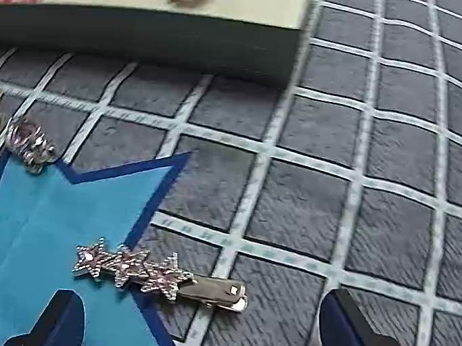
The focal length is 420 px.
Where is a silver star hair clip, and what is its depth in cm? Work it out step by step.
Location: (130, 265)
Endpoints: (76, 253), (246, 295)
Apparent size = √((246 − 76)² + (295 − 253)²) = 175 px
Physical size ≈ 6.3 cm
Distance = focal length × physical size / apparent size = 420 × 6.3 / 175 = 15.1 cm
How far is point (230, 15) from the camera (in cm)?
22.1
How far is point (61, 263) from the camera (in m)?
0.148
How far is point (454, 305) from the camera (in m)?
0.133
